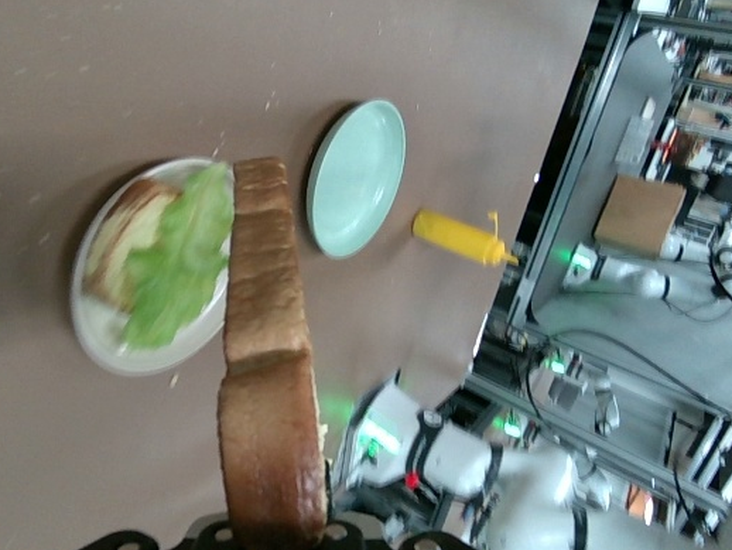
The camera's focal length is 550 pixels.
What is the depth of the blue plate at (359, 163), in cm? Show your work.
Physical size ≈ 19.7 cm
Edges: (329, 254), (380, 100)
Apparent size = sqrt((380 - 329)^2 + (254 - 100)^2) = 162 px
Distance = focal length * physical size / apparent size = 550 * 19.7 / 162 = 66.9 cm
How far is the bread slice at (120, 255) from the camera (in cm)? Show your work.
Physical size ≈ 9.7 cm
Edges: (102, 299), (152, 180)
Apparent size = sqrt((152 - 102)^2 + (299 - 180)^2) = 129 px
Distance = focal length * physical size / apparent size = 550 * 9.7 / 129 = 41.4 cm
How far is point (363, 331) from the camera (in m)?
0.94
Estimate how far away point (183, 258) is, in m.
0.45
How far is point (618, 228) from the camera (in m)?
2.85
